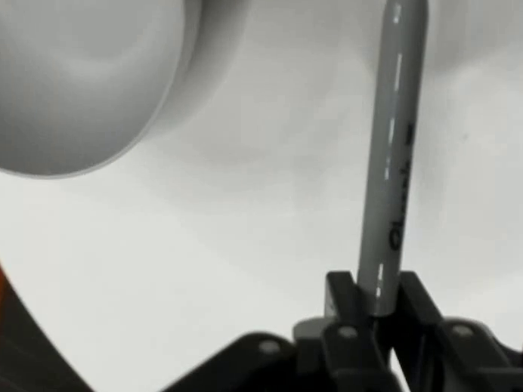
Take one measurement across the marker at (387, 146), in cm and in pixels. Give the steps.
True size ≈ 1.1 cm
Edge pixels: (370, 145), (412, 149)
Size in the image = √((412 − 370)² + (149 − 145)²) = 42 px
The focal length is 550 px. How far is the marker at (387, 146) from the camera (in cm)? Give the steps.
Distance from the camera = focal length × true size / size in the image = 550 × 1.1 / 42 = 14.4 cm
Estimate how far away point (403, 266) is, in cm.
30.7
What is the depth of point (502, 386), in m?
0.100
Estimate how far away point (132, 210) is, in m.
0.343
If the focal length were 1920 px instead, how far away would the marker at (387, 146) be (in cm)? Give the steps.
Distance from the camera = focal length × true size / size in the image = 1920 × 1.1 / 42 = 50.3 cm
